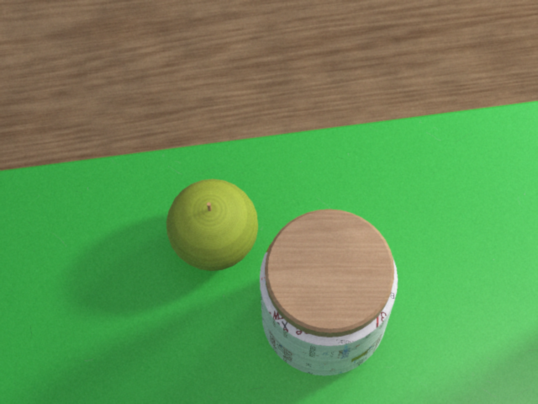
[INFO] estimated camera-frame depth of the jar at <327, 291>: 68.2cm
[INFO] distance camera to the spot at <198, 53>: 189.8cm
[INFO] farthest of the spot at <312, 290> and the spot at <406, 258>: the spot at <406, 258>
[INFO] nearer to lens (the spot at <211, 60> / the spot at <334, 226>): the spot at <334, 226>
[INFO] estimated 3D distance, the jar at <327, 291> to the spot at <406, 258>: 13.6cm
